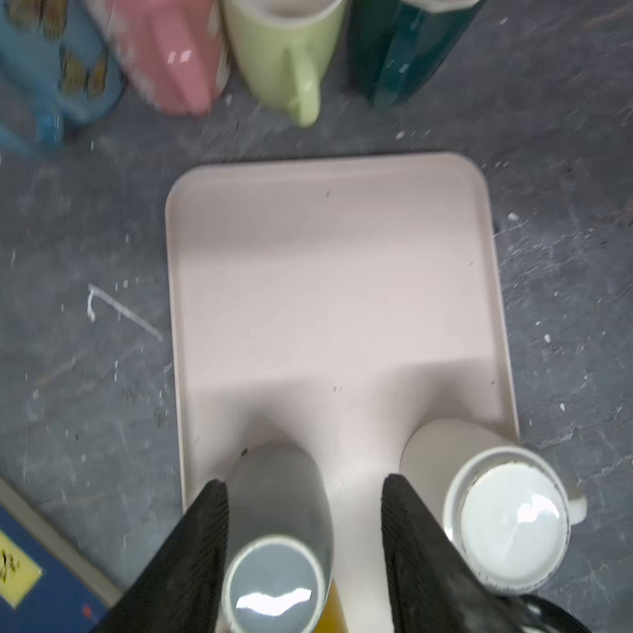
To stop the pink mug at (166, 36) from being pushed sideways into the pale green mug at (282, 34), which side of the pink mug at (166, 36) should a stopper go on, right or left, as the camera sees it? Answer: right
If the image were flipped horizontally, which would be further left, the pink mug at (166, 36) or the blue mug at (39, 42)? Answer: the pink mug
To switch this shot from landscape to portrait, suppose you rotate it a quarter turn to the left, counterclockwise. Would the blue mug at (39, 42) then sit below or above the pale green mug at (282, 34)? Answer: below
